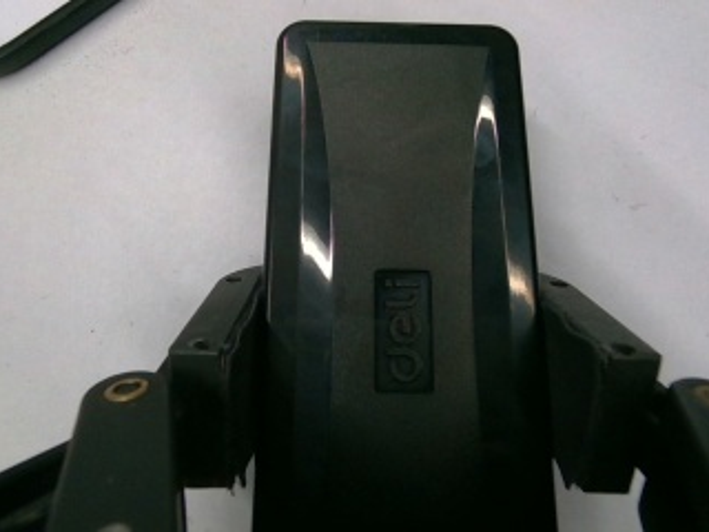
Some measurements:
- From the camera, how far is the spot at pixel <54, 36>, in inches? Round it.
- About 5 inches from the camera.
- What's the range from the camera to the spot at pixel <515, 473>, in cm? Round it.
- Estimated at 7 centimetres.
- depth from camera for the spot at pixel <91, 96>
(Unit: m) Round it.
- About 0.12 metres.
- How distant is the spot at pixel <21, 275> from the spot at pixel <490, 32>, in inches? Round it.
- approx 4 inches
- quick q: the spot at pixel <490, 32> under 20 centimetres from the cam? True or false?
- true
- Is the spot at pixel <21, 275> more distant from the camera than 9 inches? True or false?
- false
